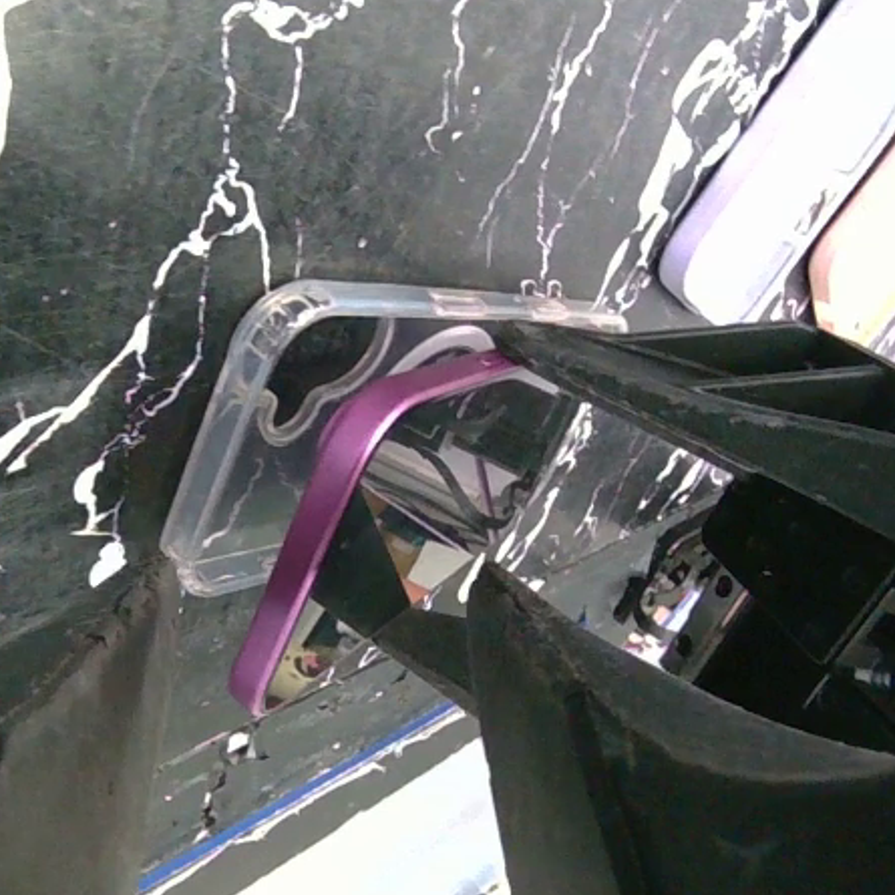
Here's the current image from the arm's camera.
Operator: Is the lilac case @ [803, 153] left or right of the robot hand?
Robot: It's right for the lilac case @ [803, 153].
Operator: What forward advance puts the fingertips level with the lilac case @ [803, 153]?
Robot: 17.1 centimeters along the approach axis.
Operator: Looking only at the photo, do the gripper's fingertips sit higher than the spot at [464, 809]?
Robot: Yes.
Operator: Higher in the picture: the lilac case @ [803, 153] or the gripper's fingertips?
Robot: In the picture, the lilac case @ [803, 153] appears higher than the gripper's fingertips.
